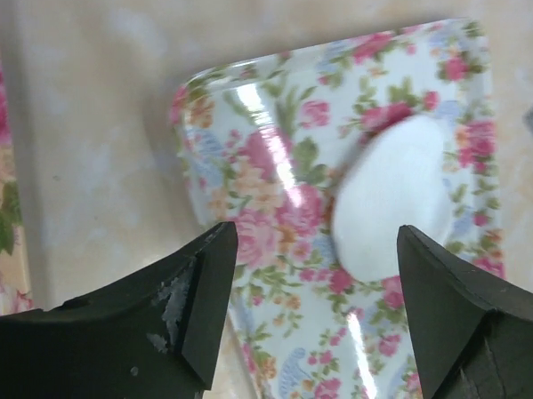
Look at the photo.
Keeping the gripper fixed, to line up with it the dumpling wrapper would have to be pushed in this view to the left.
Left/right direction to push the dumpling wrapper to the tray at pixel <278, 115>: left.
Sliding the dumpling wrapper over to the tray at pixel <278, 115> would move it in the image in this vertical direction: up.
